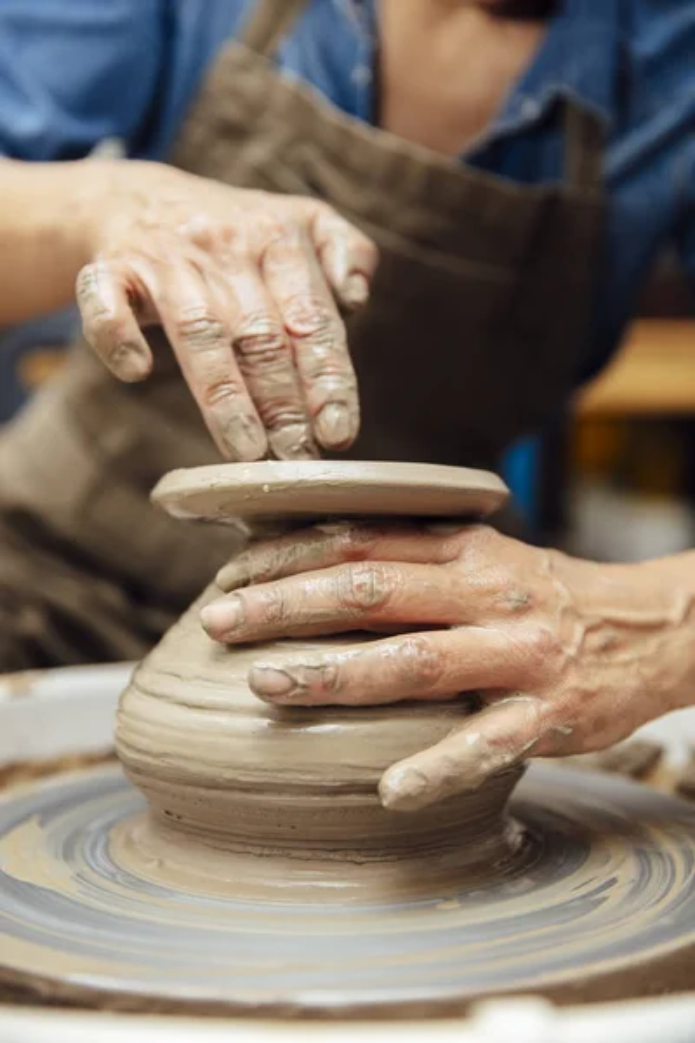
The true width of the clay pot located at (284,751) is 0.15 m.
